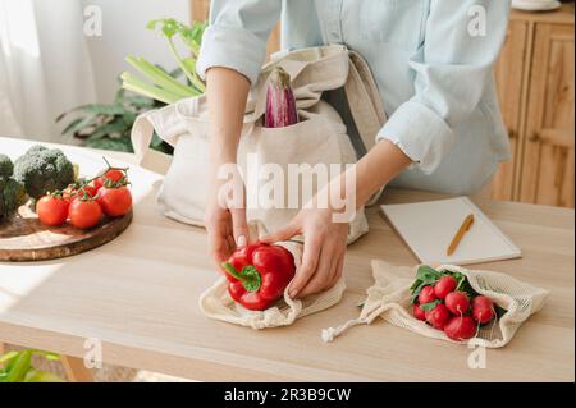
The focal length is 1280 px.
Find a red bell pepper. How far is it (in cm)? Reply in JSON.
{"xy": [259, 275], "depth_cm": 173.4}
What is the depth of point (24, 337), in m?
1.732
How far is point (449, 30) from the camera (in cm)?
184.1
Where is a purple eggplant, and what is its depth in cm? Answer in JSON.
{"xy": [279, 101], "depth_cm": 188.6}
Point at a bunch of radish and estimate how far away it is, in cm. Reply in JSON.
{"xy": [449, 303], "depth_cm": 168.3}
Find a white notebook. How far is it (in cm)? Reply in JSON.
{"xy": [443, 229], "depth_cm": 194.3}
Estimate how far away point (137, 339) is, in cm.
169.1
